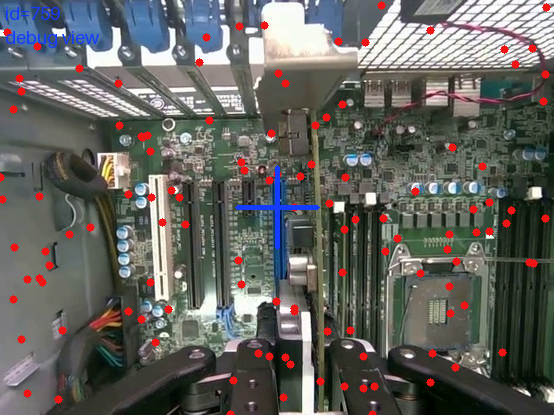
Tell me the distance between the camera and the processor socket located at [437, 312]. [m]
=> 0.251
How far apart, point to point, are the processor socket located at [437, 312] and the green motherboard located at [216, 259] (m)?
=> 0.167
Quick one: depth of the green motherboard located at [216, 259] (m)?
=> 0.241
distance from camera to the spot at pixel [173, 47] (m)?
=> 0.126
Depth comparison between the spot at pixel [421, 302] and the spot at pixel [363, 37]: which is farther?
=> spot at pixel [421, 302]
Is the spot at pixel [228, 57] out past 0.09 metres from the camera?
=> yep
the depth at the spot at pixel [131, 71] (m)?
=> 0.134
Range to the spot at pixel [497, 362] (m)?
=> 0.251
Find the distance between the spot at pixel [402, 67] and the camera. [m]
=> 0.197
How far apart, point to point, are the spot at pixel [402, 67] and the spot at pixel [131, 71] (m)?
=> 0.148
